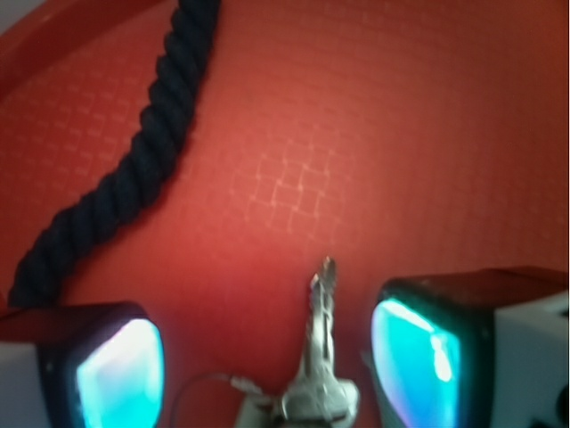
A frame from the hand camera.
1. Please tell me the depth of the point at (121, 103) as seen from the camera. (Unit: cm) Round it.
approx. 12 cm
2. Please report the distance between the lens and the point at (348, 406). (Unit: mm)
approx. 101 mm
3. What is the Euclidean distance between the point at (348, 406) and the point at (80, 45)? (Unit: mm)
approx. 178 mm
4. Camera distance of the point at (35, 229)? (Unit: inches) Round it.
approx. 4 in
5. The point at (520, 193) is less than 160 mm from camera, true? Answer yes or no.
yes
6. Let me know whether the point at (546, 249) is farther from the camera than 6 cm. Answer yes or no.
yes
